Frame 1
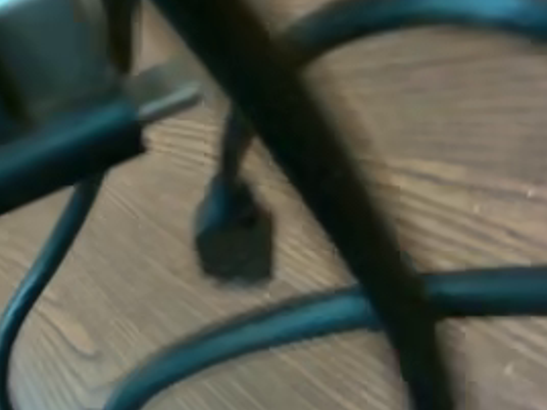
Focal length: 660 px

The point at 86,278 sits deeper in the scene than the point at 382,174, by 0.15 m.
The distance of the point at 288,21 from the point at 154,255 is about 0.18 m.
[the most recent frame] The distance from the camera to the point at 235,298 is 0.34 m.
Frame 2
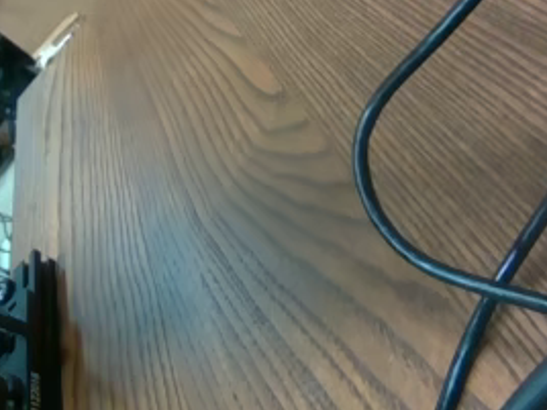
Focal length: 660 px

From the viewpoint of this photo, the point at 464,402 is 0.22 m away.
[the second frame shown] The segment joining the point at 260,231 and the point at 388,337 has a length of 0.10 m.
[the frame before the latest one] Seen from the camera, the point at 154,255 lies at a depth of 0.42 m.
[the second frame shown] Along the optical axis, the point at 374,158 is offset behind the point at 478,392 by 0.09 m.
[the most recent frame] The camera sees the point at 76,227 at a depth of 0.47 m.
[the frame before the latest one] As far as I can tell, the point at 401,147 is 0.32 m from the camera.
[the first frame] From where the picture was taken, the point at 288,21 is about 0.45 m away.
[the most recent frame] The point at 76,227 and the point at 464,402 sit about 0.33 m from each other.
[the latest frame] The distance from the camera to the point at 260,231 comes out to 0.33 m.
